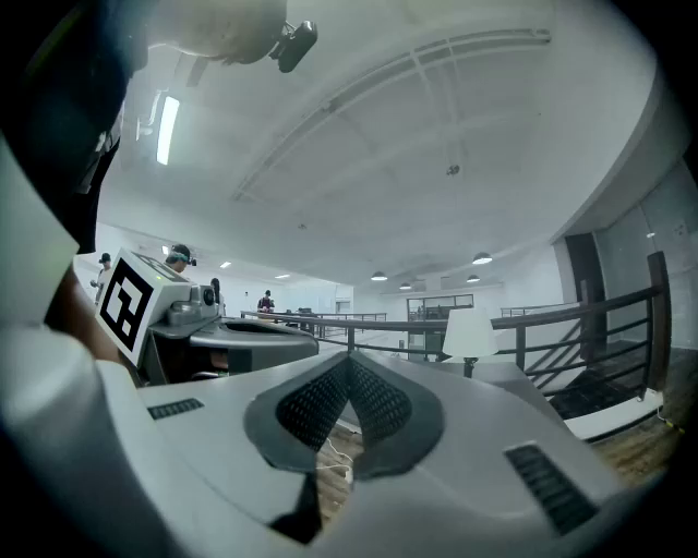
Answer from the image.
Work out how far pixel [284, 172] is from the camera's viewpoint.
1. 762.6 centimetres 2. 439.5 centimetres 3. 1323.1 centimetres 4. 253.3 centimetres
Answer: 4.
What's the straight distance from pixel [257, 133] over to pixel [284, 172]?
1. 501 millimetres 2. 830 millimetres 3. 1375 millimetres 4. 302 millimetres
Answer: 2.
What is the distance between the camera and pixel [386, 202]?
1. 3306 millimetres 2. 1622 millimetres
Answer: 1.
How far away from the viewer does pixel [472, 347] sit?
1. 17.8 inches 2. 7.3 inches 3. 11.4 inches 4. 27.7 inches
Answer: 1.
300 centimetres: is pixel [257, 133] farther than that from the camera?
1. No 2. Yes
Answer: 1.
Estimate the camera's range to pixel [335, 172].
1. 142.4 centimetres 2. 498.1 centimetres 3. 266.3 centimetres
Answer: 3.
